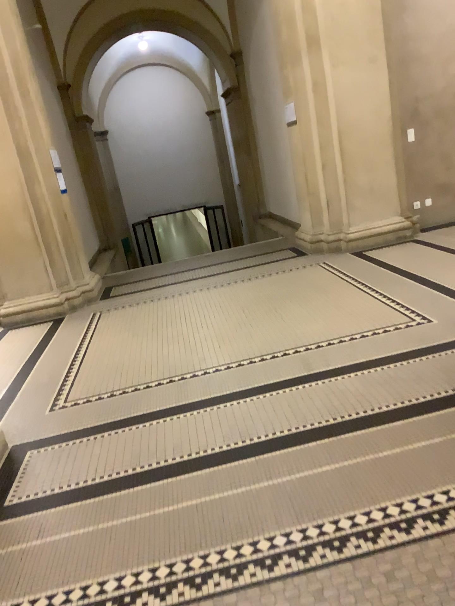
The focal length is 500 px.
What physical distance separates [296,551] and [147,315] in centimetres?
346

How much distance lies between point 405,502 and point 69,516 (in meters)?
1.41

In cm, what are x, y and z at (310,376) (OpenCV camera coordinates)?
(52, 49, 307)

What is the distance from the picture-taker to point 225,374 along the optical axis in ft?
11.0

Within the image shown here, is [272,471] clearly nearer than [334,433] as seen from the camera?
Yes

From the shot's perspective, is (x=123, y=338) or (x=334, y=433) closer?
(x=334, y=433)

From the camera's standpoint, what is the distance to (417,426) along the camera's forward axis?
7.72 ft

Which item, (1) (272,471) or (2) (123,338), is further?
(2) (123,338)

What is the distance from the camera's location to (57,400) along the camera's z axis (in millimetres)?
3461

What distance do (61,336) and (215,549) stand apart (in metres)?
3.43

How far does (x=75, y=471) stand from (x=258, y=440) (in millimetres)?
943

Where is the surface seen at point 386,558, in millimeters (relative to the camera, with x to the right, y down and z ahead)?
(532, 874, 1668)

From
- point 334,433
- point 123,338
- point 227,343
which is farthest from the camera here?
point 123,338

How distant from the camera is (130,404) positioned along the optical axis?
3.18 meters

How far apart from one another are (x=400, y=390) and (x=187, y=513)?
4.35 ft

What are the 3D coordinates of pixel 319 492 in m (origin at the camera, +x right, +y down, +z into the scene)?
(0.38, 0.80, 2.05)

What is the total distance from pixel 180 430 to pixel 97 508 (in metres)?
0.65

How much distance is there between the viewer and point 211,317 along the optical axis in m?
4.54

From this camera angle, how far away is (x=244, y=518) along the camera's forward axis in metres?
1.98

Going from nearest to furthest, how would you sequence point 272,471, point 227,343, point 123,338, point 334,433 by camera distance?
point 272,471 < point 334,433 < point 227,343 < point 123,338

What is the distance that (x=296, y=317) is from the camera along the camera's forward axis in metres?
4.12

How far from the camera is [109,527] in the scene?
208 cm

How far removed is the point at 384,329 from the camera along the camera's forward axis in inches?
139
